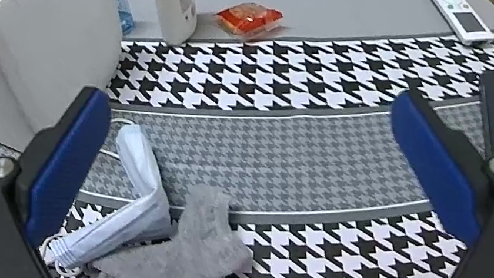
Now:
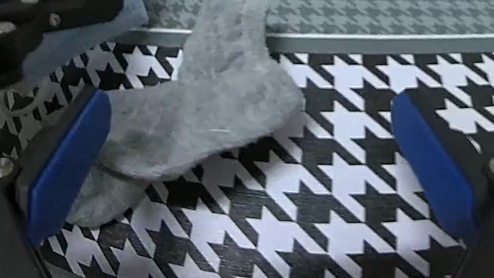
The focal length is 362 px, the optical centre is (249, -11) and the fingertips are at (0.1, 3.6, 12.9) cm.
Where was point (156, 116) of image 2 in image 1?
[164, 261]
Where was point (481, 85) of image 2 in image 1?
[368, 240]
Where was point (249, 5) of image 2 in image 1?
[218, 200]
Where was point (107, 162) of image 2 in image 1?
out of view
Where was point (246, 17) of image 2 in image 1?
[216, 208]
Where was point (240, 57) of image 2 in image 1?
[214, 231]
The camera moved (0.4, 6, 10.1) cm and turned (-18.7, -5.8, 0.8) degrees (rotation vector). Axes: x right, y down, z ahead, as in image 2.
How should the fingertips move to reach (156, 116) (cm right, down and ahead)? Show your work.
In image 1: (164, 261)
Lens distortion: too large to triangulate
Estimated depth ≈ 13.3 cm
Right of the camera ≈ -3.7 cm
Down from the camera ≈ 5.0 cm
From the fingertips = (right, down, depth) − fingertips = (-3.7, 5.0, 13.3) − (0.1, 3.6, 12.9) = (-3.8, 1.4, 0.4) cm
Would closing now pinch that exact spot? maybe
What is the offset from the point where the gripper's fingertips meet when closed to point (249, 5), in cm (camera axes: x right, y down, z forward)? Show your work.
In image 1: (218, 200)
Lens distortion: too large to triangulate
Estimated depth ≈ 14.9 cm
Right of the camera = (x − centre x) × depth ÷ focal length = (249 − 249) × 14.9 ÷ 362 = 0.0 cm
Down from the camera = (y − centre y) × depth ÷ focal length = (5 − (-11)) × 14.9 ÷ 362 = 0.7 cm
From the fingertips = (right, down, depth) − fingertips = (0.0, 0.7, 14.9) − (0.1, 3.6, 12.9) = (-0.1, -2.9, 2.0) cm
Would closing now pinch that exact spot? no
